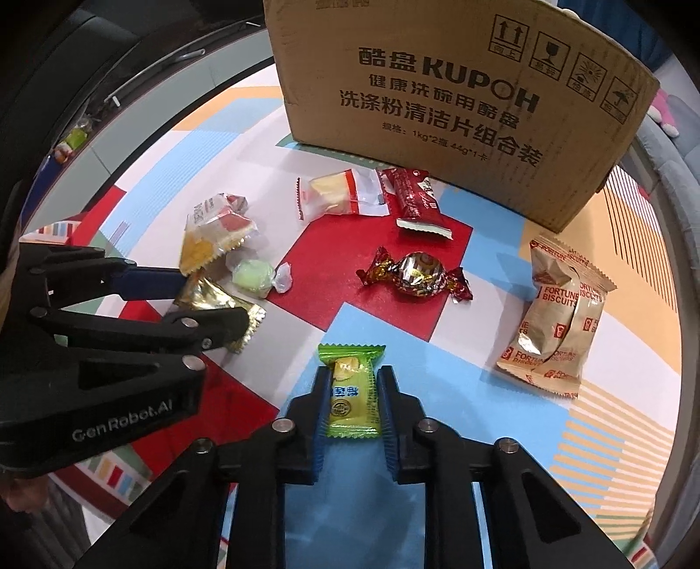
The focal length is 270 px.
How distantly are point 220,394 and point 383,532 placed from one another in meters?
0.113

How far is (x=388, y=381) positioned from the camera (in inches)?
4.19

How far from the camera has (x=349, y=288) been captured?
150 millimetres

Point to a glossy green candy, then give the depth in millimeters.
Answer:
[352,394], 112 millimeters

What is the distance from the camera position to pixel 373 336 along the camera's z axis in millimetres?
138

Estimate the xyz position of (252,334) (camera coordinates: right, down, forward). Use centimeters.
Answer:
(-5.6, 1.8, 14.1)

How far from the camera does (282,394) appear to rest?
0.420ft

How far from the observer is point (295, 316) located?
0.144m

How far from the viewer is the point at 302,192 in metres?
0.168

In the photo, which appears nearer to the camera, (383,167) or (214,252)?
(214,252)

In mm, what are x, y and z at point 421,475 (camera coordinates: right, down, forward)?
(20, 50, 65)

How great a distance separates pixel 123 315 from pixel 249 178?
0.494ft

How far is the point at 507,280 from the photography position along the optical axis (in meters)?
0.147

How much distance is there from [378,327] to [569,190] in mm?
153

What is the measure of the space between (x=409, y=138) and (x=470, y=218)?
69 mm

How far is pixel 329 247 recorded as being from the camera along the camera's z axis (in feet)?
0.528

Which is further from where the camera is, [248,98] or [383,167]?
[248,98]

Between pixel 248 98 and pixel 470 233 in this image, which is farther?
pixel 248 98
